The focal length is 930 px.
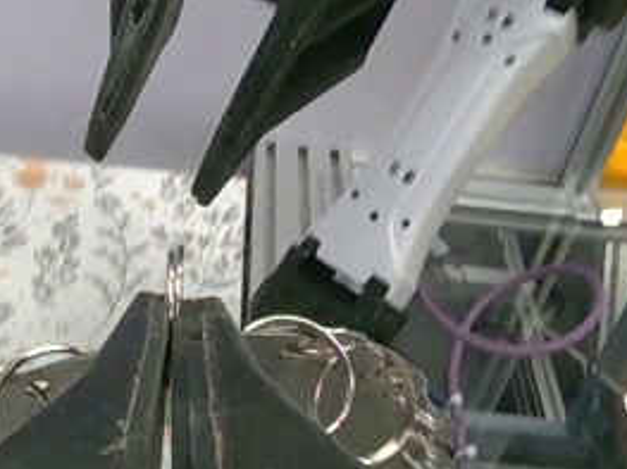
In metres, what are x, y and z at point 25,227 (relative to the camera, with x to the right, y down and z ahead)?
(-0.237, -0.006, 0.741)

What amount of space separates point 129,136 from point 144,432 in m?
0.799

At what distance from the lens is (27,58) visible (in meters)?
0.798

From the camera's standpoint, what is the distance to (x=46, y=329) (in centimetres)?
66.5

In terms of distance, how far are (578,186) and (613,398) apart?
223mm

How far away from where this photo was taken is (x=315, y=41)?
22.6 centimetres

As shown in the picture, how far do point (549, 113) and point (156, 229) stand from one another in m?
0.362

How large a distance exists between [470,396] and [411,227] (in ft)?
0.711

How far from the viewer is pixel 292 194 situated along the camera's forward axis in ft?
2.704

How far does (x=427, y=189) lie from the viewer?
0.533 meters

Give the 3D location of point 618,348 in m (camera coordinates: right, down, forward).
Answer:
(0.242, 0.091, 0.785)

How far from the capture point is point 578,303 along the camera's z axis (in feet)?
2.619

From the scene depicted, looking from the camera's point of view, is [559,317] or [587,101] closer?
[559,317]

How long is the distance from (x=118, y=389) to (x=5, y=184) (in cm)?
72.1

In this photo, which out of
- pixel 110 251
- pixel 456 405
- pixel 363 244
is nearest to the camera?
pixel 363 244

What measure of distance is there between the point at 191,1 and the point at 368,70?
167 millimetres

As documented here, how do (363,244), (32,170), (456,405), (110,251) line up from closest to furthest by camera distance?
(363,244) → (456,405) → (110,251) → (32,170)

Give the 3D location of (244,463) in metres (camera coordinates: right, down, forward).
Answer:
(-0.006, 0.020, 0.082)

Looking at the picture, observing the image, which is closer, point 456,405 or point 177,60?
point 456,405

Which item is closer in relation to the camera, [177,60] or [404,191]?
[404,191]

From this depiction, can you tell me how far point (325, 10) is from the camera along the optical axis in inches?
7.83

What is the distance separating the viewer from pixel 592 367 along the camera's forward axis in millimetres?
761

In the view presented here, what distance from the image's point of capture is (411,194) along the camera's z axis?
1.751ft
